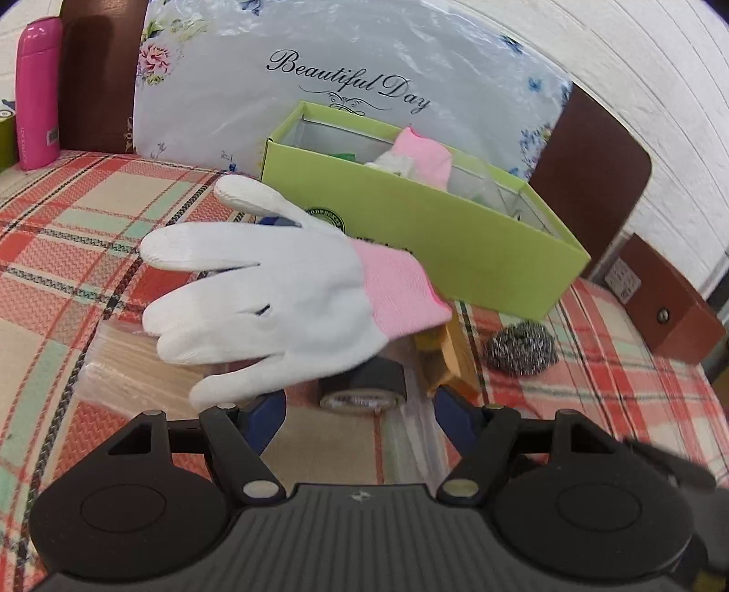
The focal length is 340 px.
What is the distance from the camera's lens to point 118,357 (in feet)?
0.453

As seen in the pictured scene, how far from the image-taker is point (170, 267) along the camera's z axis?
141mm

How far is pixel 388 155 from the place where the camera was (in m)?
0.291

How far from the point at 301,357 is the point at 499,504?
0.112 metres

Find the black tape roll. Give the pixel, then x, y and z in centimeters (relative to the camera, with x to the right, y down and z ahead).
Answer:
(362, 388), at (0.1, 3.9, 16.1)

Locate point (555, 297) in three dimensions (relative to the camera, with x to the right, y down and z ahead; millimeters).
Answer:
(184, -10, 282)

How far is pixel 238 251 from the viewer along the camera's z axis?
0.153 m

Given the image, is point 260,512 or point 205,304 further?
point 205,304

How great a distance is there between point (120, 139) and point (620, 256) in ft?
2.529

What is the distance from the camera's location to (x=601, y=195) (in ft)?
1.230

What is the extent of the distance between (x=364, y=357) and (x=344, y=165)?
12.0 centimetres

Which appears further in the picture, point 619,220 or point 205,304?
point 619,220

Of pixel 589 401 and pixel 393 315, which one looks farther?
pixel 589 401

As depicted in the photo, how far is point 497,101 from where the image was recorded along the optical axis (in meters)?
0.302

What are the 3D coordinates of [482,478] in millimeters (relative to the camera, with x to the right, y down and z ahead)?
(26, 37, 63)

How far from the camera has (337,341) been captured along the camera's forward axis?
0.161 meters

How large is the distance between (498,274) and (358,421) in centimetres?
16.9

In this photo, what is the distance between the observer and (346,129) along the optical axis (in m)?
0.323
